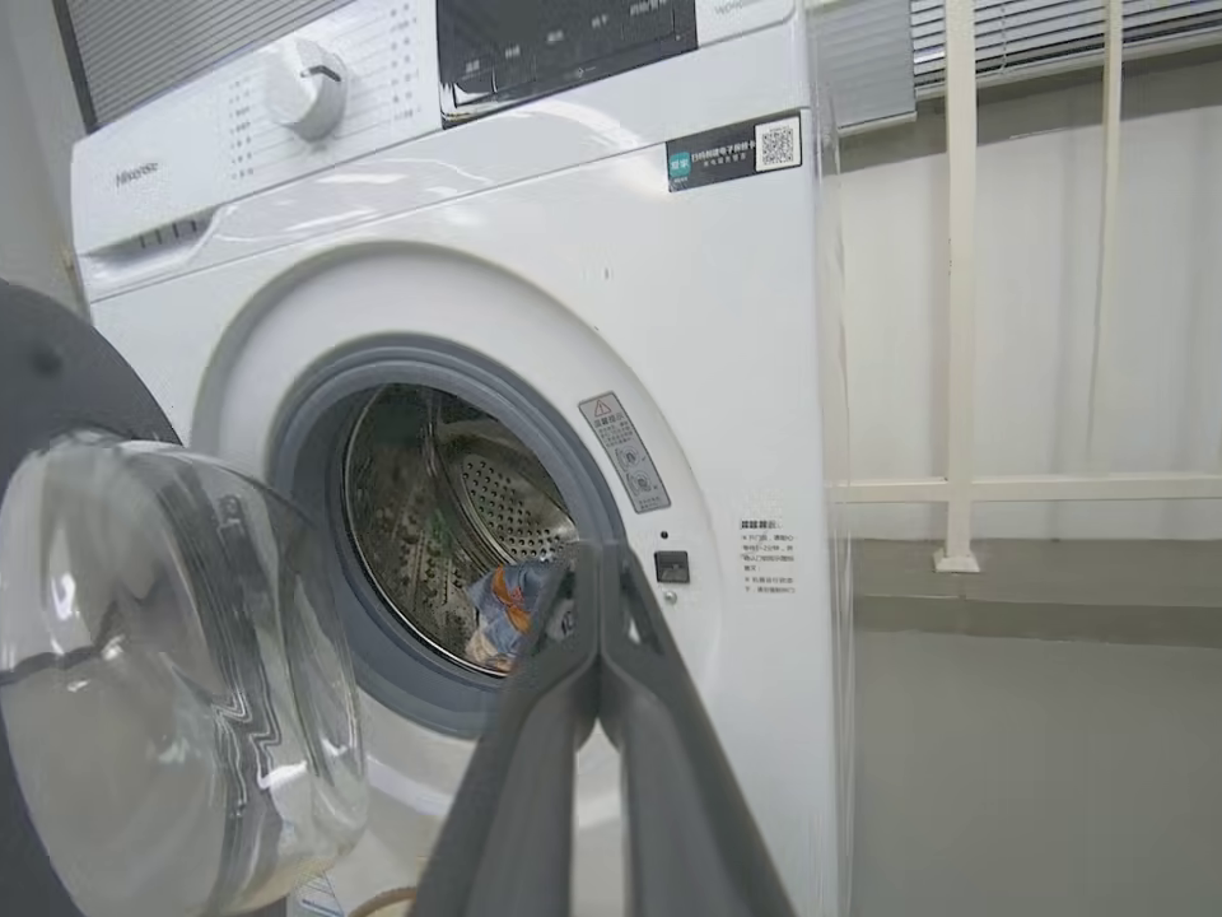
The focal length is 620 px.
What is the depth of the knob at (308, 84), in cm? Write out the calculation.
Actual span ≈ 5.3 cm
Edge pixels: (284, 127), (328, 52)
Span in pixels = √((328 - 284)² + (127 - 52)²) = 87 px
Depth = focal length × actual span / span in pixels = 620 × 5.3 / 87 = 37.8 cm
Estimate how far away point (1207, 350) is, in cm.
87.1
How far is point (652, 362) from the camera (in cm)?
34.4
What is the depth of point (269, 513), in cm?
37.4
